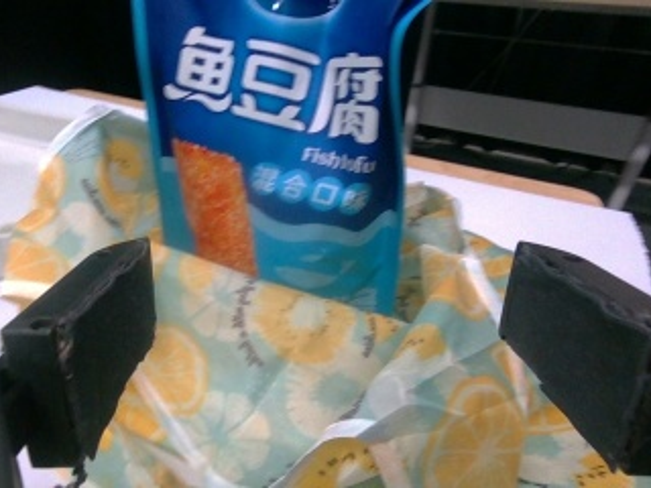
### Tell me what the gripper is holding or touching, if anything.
Nothing clearly; the jaws are open

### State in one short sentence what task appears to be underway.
A snack packet seems to be getting packed into or taken out of a fabric bag.

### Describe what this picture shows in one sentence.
Two dark gripper jaws are open in front of a blue snack packet standing in a crumpled fruit-print fabric bag on a white table.

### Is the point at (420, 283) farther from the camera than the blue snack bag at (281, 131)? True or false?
True.

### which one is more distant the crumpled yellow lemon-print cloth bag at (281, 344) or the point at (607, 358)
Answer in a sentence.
In this photo, of the crumpled yellow lemon-print cloth bag at (281, 344) and the point at (607, 358), the more distant one is the crumpled yellow lemon-print cloth bag at (281, 344).

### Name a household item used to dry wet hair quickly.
A hair dryer

